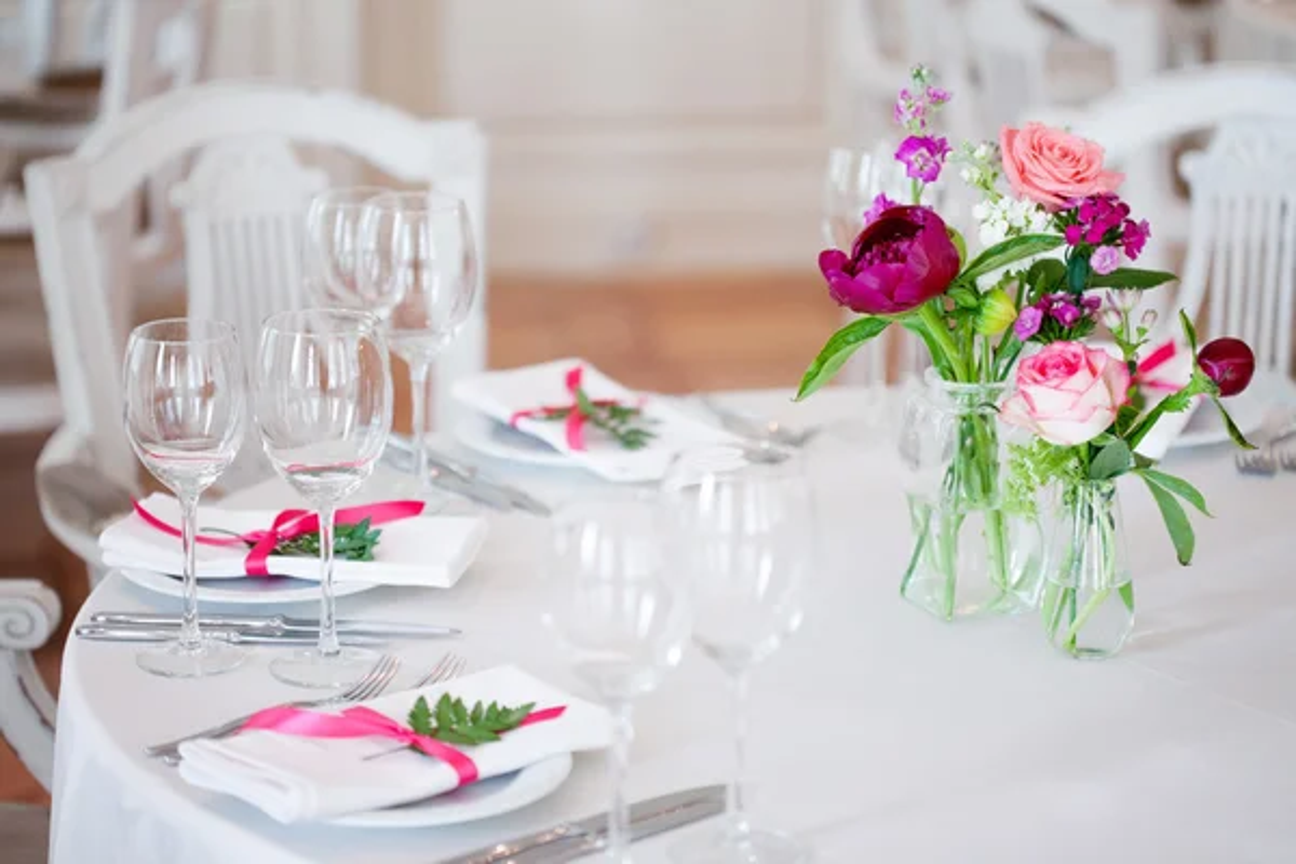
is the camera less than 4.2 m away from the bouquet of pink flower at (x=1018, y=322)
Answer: yes
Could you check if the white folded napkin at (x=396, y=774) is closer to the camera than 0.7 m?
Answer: no
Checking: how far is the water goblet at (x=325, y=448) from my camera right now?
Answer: Its depth is about 1.72 m.
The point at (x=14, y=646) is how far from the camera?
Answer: Somewhere near 2.04 m.
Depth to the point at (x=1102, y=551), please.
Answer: Approximately 1.74 m.
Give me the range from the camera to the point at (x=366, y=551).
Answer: Somewhere near 1.86 m.
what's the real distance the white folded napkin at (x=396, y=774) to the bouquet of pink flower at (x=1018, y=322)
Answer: That's roughly 0.46 m.
